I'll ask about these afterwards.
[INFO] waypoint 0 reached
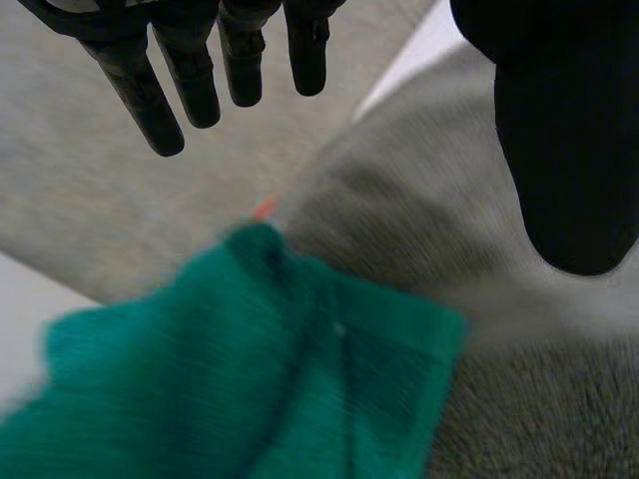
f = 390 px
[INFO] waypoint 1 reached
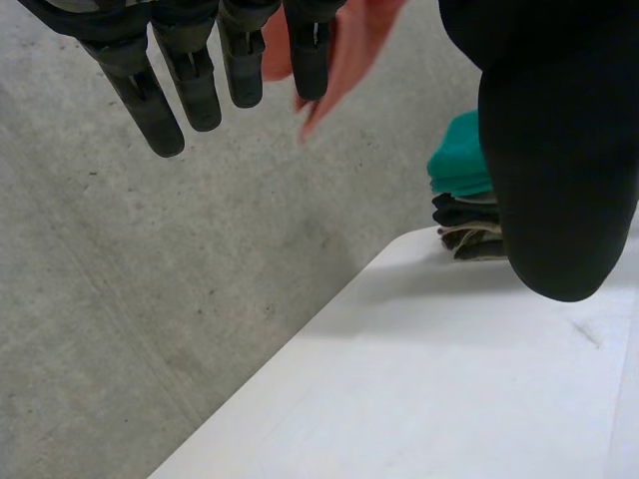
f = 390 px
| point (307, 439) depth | 462 millimetres. |
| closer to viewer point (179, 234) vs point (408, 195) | Point (179, 234). |
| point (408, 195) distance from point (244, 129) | 520 millimetres. |
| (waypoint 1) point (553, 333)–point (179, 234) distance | 561 millimetres. |
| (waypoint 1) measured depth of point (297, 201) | 840 millimetres. |
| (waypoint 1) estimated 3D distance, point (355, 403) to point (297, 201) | 472 millimetres. |
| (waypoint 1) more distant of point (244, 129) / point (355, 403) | Point (244, 129). |
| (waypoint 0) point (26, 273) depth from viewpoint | 431 millimetres. |
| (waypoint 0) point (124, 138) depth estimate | 462 millimetres. |
